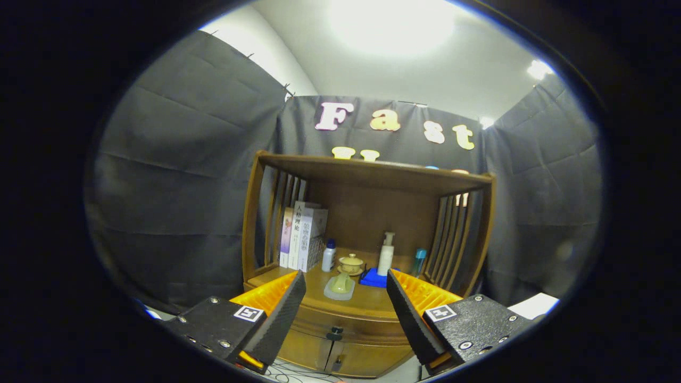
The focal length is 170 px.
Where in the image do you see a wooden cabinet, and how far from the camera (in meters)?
(367, 213), 0.655 meters

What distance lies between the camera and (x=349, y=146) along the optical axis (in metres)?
1.130

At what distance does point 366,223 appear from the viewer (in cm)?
65.2

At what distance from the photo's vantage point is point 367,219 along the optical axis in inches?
25.70

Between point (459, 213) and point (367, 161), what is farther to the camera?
point (459, 213)

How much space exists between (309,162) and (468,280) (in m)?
0.461

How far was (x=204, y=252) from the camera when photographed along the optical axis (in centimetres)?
68.0

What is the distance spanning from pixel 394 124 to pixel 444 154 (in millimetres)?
448

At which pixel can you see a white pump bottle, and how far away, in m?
(386,255), 0.546 m

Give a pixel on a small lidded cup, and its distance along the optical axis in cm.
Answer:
[351, 263], 53.2 cm

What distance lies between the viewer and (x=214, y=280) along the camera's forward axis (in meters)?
0.697

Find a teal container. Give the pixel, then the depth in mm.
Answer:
[419, 260], 517 mm

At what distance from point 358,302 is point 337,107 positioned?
140.5 cm

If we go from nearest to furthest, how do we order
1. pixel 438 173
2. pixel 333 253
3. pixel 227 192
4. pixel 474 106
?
pixel 438 173
pixel 333 253
pixel 227 192
pixel 474 106

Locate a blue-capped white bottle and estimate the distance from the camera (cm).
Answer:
(329, 255), 54.2 cm

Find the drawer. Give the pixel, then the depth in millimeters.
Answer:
(340, 322), 302 millimeters

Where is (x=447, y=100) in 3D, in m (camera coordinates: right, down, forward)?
(1.367, -1.500, 1.665)

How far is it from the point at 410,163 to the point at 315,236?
861 millimetres

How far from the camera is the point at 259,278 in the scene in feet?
1.327

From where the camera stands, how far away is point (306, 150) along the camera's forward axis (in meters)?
1.138

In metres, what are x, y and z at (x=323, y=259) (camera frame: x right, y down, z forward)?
(-0.070, 0.234, 0.543)

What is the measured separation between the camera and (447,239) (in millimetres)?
464

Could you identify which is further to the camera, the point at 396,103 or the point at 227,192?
the point at 396,103
